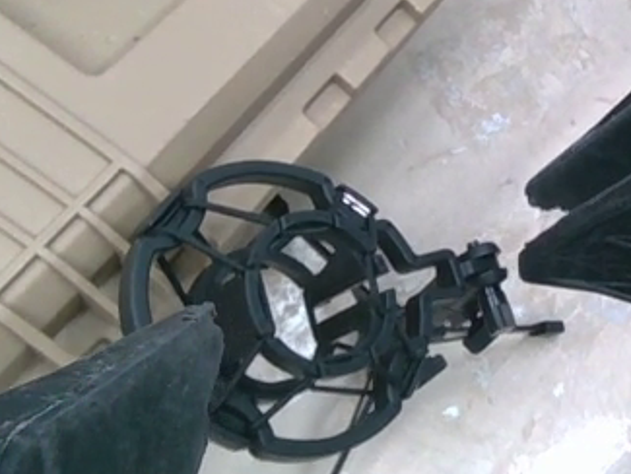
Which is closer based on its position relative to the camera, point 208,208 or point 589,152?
point 208,208

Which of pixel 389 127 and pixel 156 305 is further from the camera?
pixel 389 127

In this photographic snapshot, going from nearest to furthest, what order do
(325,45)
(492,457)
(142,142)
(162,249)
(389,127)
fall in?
1. (162,249)
2. (142,142)
3. (325,45)
4. (492,457)
5. (389,127)

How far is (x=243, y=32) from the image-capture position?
0.988 feet

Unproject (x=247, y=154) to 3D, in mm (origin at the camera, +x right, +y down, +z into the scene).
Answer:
(-23, -30, 317)

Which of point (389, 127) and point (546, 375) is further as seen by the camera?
point (389, 127)

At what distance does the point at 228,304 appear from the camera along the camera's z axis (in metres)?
0.252

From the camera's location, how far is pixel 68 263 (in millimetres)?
273

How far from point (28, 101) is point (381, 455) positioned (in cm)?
28.6

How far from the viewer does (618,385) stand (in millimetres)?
509

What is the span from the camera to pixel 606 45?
0.588 m

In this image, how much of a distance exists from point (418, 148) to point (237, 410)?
1.063 feet

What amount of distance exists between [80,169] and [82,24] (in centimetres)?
6.3

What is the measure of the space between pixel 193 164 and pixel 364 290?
73 mm

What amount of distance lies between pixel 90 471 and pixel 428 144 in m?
0.451

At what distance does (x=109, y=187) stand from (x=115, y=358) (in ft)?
0.533

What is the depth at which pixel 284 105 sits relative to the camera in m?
0.325

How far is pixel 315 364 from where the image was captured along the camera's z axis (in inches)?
9.79

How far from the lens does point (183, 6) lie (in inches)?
11.82

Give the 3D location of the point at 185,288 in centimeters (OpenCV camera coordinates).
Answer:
(-3.7, 1.5, 27.1)

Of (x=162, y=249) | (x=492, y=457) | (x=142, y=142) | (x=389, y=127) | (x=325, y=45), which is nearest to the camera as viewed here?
(x=162, y=249)

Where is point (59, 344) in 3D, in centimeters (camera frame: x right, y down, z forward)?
(-7.4, 3.2, 27.9)

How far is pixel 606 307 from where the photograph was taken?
52.4 centimetres
